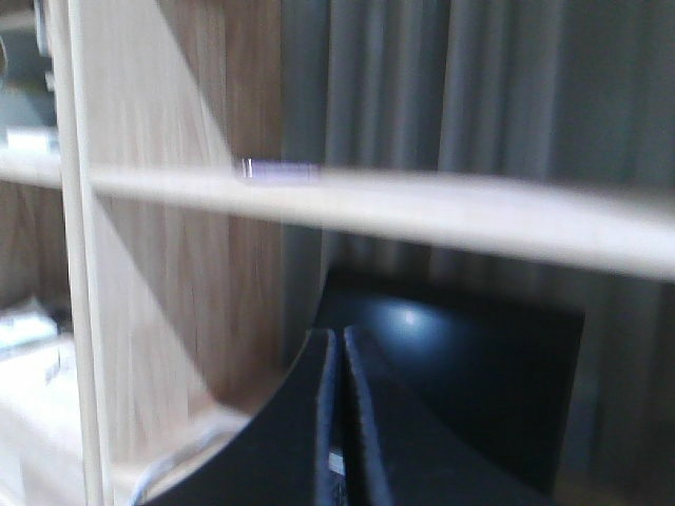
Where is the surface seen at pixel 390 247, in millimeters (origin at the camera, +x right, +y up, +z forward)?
(76, -16, 757)

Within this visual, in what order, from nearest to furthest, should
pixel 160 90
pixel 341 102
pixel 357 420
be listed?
1. pixel 357 420
2. pixel 160 90
3. pixel 341 102

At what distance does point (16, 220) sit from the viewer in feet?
3.395

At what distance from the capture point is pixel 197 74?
610 mm

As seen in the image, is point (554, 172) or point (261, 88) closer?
point (554, 172)

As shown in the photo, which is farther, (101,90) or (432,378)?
(432,378)

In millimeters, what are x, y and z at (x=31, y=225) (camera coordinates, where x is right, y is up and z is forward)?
(-618, 23, 1058)

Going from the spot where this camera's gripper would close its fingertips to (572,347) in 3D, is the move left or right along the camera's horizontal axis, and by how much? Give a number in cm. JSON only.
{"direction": "right", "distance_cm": 23.3}

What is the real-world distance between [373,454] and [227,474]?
1.9 cm

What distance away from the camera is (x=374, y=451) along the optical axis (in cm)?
7.1

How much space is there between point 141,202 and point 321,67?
33.1cm

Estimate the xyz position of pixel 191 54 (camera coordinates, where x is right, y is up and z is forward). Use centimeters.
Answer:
(-16.8, 20.8, 59.9)

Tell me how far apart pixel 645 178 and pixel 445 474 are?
0.608 meters

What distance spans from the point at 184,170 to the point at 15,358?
501 millimetres

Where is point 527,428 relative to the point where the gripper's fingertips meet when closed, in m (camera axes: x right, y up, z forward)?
(0.189, -0.162, 0.406)

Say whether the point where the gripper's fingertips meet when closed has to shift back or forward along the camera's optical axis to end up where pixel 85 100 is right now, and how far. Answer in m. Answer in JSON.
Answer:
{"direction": "forward", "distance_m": 0.379}

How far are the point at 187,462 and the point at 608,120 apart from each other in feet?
1.995

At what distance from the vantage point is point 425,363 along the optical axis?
1.959 feet

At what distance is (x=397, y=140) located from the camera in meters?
0.704

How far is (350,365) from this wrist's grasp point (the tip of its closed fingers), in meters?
0.023

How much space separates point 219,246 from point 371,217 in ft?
1.245

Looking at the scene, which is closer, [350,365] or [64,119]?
[350,365]

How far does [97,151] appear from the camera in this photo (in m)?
0.517

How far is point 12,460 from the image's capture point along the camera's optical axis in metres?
0.736

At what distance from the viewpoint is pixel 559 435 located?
1.684 feet

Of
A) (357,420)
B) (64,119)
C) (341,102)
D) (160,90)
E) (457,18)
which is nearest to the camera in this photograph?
(357,420)

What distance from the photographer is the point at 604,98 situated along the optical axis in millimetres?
584
